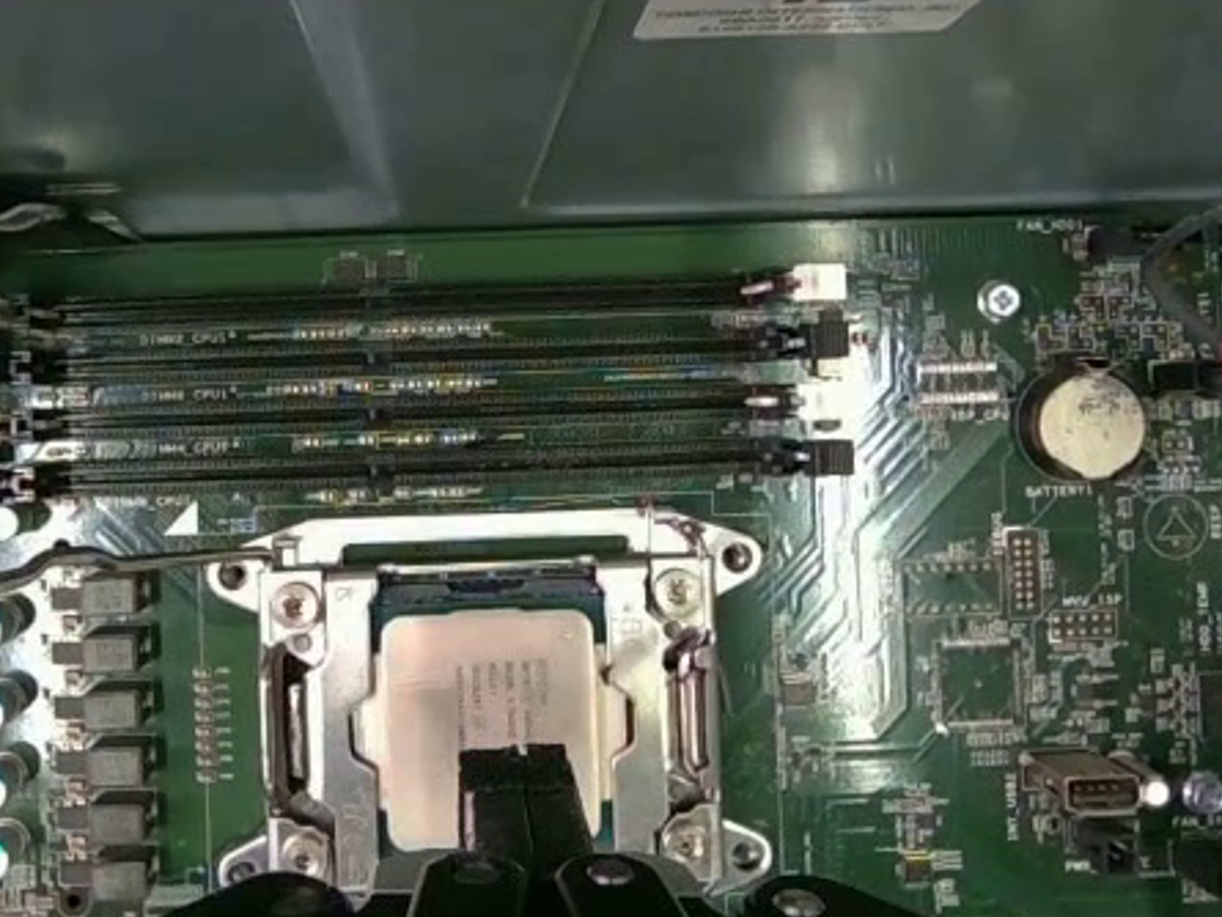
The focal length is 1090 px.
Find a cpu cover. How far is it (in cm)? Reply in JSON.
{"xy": [292, 706], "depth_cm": 19.9}
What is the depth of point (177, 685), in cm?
20.3
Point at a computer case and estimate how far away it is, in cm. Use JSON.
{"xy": [270, 86], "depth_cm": 12.1}
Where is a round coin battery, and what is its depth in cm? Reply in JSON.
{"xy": [1080, 418], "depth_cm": 20.0}
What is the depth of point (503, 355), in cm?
20.3
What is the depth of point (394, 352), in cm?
20.3
